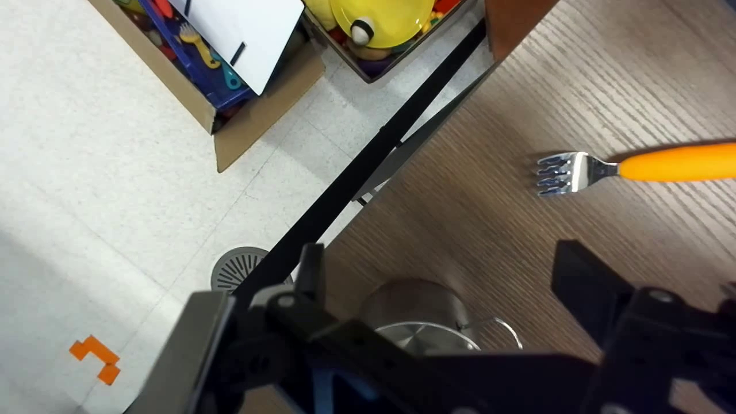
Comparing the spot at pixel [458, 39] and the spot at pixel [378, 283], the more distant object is the spot at pixel [458, 39].
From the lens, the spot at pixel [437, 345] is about 235 mm away.
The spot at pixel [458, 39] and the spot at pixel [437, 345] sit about 831 mm from each other.
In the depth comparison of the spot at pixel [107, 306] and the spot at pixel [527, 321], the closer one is the spot at pixel [527, 321].
